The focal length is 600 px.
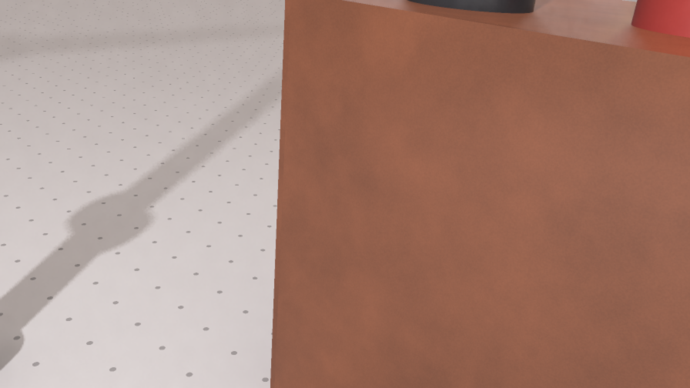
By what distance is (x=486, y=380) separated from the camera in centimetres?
29.3

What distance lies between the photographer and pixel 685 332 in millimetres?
226

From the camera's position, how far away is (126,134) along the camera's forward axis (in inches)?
42.24

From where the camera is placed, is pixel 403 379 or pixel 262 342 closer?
pixel 403 379

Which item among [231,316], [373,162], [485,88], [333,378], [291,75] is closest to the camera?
[485,88]

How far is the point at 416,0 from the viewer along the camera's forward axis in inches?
12.18

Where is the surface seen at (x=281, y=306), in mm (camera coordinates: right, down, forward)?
(-41, 73, 385)

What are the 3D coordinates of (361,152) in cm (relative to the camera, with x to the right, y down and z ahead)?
(0.9, -2.2, 30.8)

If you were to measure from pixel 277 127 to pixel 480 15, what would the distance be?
93.1 centimetres

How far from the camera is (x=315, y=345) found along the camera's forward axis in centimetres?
37.2

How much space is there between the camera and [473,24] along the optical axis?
25.0 cm

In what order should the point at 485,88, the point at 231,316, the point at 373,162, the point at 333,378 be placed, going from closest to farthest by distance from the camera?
the point at 485,88, the point at 373,162, the point at 333,378, the point at 231,316

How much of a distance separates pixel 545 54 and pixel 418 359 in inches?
6.72

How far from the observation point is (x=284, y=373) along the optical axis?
0.40 metres

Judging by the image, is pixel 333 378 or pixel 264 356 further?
pixel 264 356

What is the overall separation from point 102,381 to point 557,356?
0.39m

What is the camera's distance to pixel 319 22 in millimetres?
304

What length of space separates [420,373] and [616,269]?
12.6 centimetres

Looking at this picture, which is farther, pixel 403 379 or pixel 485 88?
pixel 403 379

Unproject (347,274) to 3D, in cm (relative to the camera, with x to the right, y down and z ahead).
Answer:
(0.2, 4.5, 33.7)

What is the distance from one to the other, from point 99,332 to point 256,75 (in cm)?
113.8

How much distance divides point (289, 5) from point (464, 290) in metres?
0.17

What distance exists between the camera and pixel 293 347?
38.8 cm
